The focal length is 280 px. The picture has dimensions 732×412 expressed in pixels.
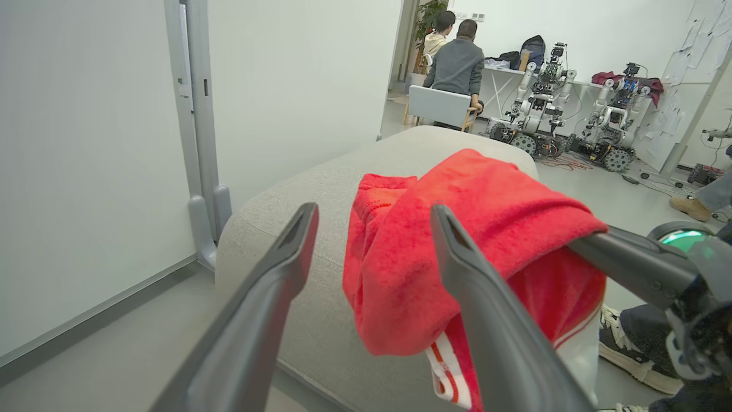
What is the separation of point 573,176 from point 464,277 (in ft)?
9.127

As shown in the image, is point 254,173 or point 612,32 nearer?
point 254,173

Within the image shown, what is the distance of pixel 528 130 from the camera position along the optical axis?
100.25 inches

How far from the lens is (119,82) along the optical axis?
1.506ft

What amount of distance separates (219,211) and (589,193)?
2.357 meters

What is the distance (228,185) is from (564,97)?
3102mm

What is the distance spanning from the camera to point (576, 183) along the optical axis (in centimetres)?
212.2

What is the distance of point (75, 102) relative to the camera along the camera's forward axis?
41.4 cm

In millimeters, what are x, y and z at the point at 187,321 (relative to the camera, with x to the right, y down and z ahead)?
(-394, 281, 612)

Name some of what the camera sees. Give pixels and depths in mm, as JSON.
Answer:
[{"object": "shoe", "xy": [623, 337], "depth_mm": 626}]

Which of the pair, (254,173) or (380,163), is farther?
(254,173)

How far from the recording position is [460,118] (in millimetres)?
2779

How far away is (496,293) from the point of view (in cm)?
6.9

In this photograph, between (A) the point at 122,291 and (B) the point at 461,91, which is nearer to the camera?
(A) the point at 122,291

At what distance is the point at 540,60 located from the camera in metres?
3.256

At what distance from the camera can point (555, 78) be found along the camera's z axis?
99.92 inches

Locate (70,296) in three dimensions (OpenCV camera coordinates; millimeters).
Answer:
(-538, 185, 483)

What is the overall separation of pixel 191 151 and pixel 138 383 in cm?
46.2
